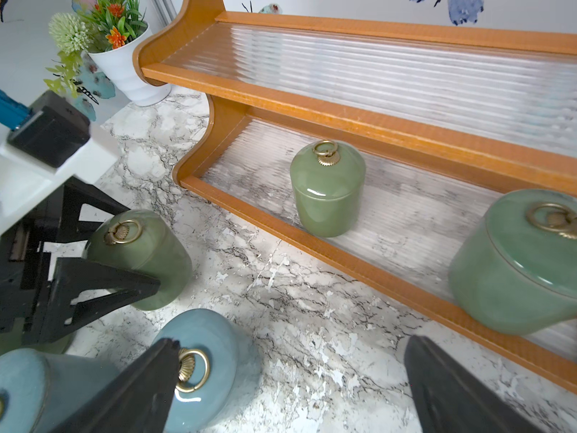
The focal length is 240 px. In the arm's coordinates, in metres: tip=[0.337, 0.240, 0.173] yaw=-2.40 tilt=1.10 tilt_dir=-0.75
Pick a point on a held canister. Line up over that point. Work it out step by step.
Held canister: pixel (140, 258)
Where the gripper would land: (317, 385)
Gap right in the picture ≈ -0.145 m
Gap up in the picture ≈ 0.081 m
Picture right, in the arm's axes = (cos(yaw), sin(yaw)) = (cos(-2.40), sin(-2.40)) = (-0.737, -0.675)
Picture up, in the arm's axes = (-sin(yaw), cos(yaw)) = (0.675, -0.737)
Move = gap right × picture right + gap up × picture up = -0.145 × (-0.737, -0.675) + 0.081 × (0.675, -0.737) = (0.162, 0.038) m
Goal = tip + move = (0.337, 0.240) + (0.162, 0.038) = (0.499, 0.278) m
Length of the move = √(0.162² + 0.038²) = 0.166 m
Already lined up (within 0.02 m)? 0.166 ≥ 0.02, so no
